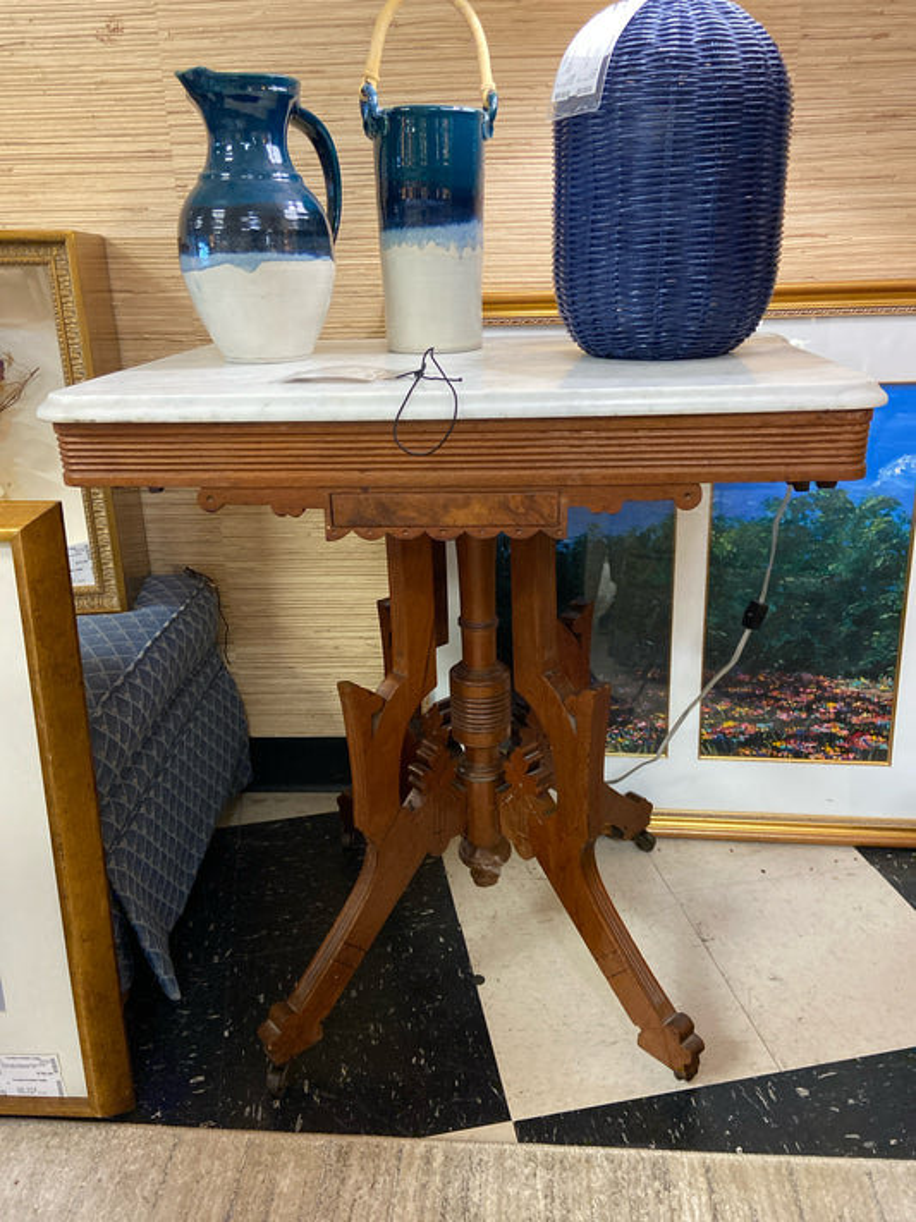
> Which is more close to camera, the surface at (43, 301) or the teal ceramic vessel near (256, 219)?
teal ceramic vessel near (256, 219)
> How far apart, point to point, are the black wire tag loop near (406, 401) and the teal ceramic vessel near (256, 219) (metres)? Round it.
0.25
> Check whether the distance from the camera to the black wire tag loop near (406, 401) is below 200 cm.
Yes
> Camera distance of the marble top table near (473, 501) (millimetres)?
1239
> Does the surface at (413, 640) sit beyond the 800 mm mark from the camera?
Yes
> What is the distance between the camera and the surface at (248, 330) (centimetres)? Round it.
135
